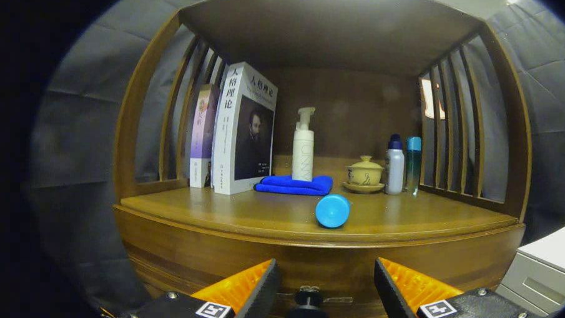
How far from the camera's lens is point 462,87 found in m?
0.26

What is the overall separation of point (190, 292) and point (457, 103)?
21.87 inches

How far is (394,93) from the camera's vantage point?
0.49 metres

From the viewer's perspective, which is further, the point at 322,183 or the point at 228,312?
the point at 322,183

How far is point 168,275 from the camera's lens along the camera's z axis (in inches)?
7.35

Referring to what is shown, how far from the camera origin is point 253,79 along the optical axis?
0.38m

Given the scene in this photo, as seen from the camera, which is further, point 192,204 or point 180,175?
point 180,175

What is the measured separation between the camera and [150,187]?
29.2 centimetres

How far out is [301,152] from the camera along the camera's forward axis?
425mm

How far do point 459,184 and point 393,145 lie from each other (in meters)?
0.17

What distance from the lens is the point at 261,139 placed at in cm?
44.1

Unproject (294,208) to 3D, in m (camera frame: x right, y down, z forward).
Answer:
(0.015, 0.073, 0.255)

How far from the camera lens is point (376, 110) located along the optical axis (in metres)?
0.51

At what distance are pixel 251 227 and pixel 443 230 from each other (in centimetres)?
18.8

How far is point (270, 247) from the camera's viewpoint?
160 mm

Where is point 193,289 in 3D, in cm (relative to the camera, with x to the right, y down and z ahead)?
(-11.9, 16.9, 17.8)

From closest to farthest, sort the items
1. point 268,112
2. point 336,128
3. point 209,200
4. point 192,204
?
point 192,204
point 209,200
point 268,112
point 336,128

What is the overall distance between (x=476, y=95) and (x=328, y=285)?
0.40 meters

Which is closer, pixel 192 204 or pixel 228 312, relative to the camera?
pixel 228 312

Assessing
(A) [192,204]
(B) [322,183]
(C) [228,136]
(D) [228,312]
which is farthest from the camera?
(B) [322,183]

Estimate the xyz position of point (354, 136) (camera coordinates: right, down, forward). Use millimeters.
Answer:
(188, -71, 518)

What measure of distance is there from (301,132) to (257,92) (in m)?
0.14

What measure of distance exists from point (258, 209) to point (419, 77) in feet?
1.86
